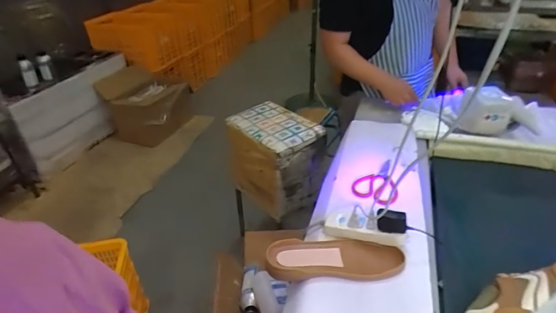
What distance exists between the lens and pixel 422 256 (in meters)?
0.705

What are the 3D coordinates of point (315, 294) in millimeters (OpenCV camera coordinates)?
(71, 265, 675)

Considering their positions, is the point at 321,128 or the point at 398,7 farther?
the point at 321,128

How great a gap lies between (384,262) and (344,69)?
3.081 ft

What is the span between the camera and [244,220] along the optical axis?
5.503 ft

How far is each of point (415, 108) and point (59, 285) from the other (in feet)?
3.737

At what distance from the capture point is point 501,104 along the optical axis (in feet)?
3.421

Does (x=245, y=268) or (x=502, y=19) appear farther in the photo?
(x=502, y=19)

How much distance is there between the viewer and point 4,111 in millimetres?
2119

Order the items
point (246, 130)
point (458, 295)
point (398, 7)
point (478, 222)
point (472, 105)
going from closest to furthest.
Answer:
point (458, 295) < point (478, 222) < point (472, 105) < point (398, 7) < point (246, 130)

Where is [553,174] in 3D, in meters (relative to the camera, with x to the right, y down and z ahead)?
(0.808, 0.052, 1.031)

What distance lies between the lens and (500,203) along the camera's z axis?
962mm

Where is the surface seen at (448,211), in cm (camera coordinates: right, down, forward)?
(43.6, 14.0, 89.6)

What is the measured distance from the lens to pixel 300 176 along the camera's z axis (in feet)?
4.587

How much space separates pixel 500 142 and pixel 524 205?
7.41 inches

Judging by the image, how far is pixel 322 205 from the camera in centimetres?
97.7

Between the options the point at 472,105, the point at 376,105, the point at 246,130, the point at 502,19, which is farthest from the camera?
the point at 502,19

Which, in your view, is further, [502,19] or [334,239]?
[502,19]

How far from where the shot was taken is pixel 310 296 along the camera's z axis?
0.671 metres

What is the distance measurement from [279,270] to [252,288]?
1.914 ft

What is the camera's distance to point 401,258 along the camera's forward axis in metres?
0.711

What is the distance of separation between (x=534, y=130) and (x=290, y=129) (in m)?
0.791

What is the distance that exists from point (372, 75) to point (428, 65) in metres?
0.208
